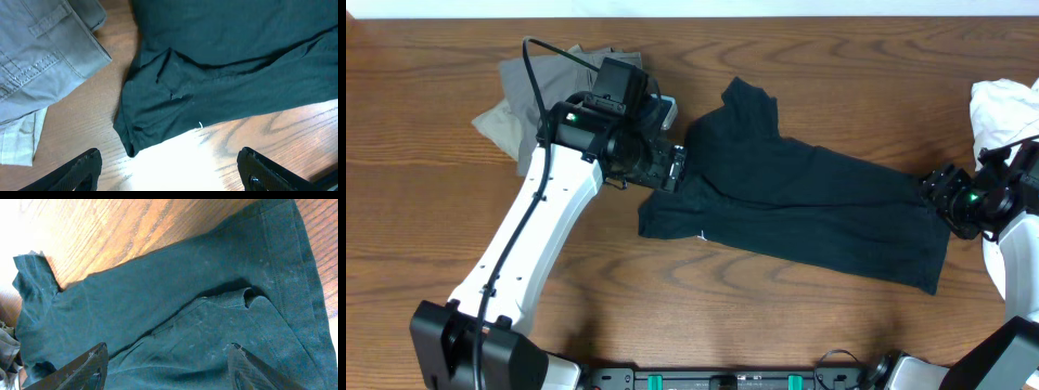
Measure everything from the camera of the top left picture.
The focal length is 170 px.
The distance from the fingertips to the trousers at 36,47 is 6.9 inches.
